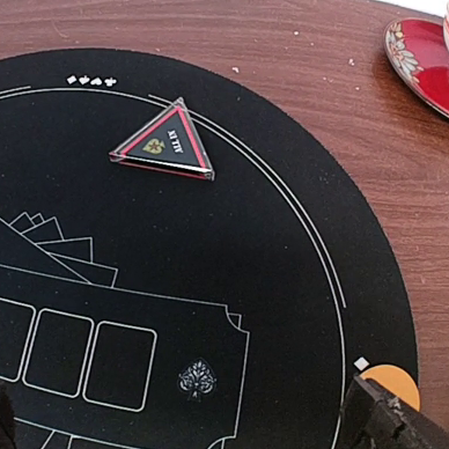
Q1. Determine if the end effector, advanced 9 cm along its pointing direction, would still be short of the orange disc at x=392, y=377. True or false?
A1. false

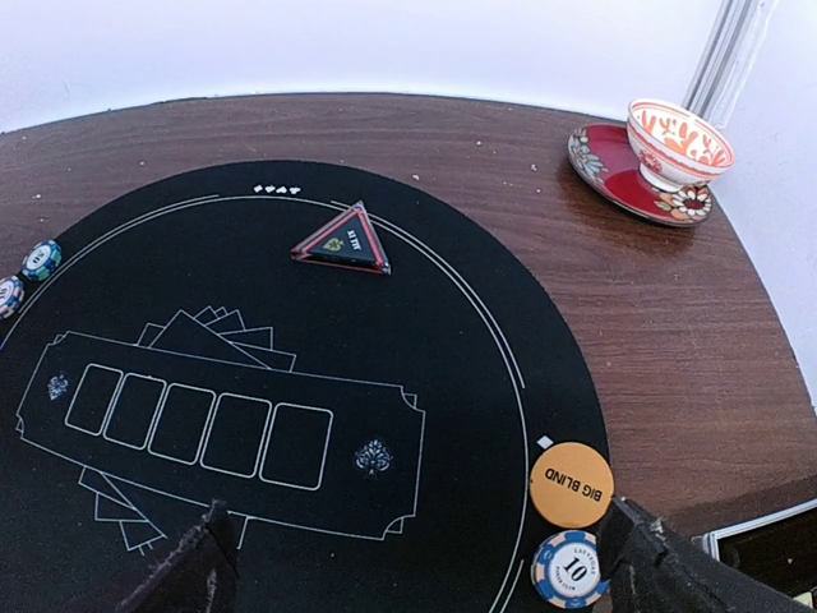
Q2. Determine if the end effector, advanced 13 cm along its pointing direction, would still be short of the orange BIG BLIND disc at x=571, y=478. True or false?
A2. false

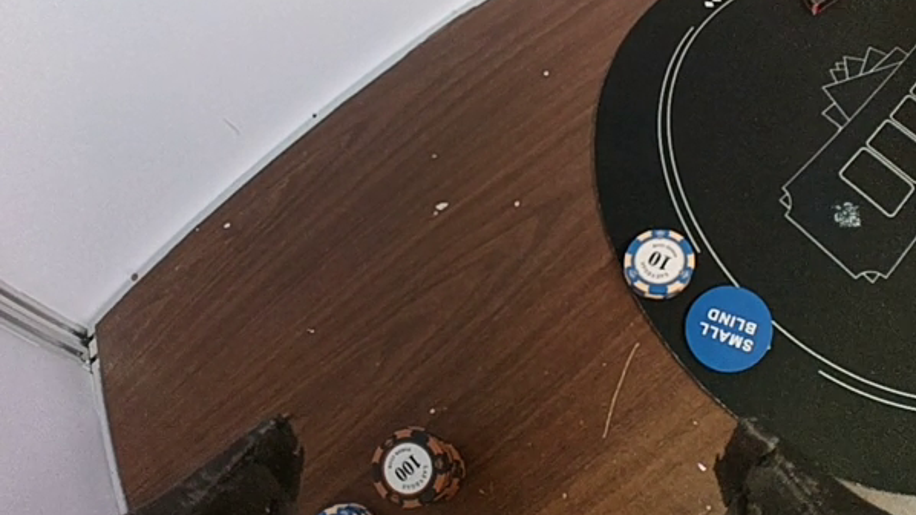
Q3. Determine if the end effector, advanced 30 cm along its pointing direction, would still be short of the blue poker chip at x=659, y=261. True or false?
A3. false

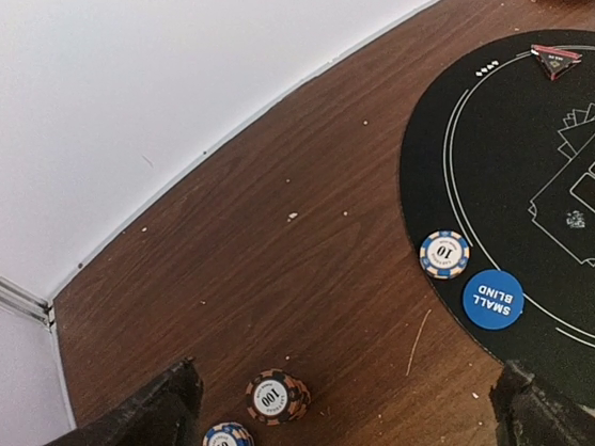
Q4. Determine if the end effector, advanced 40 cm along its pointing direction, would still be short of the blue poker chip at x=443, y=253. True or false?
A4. false

